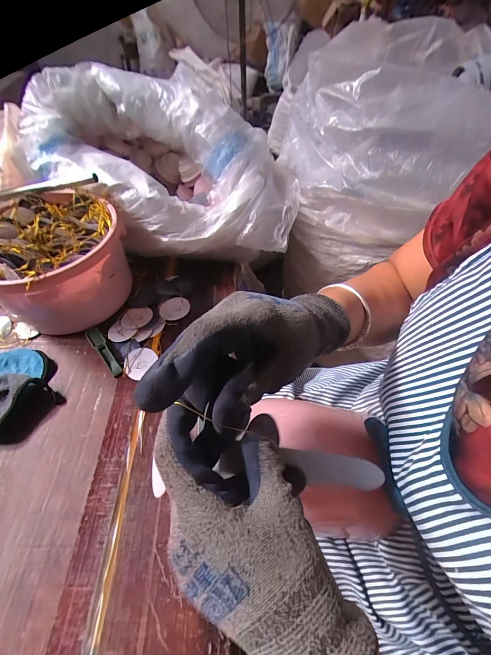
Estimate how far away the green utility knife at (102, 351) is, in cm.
46.8
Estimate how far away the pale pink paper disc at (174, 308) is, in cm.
53.1
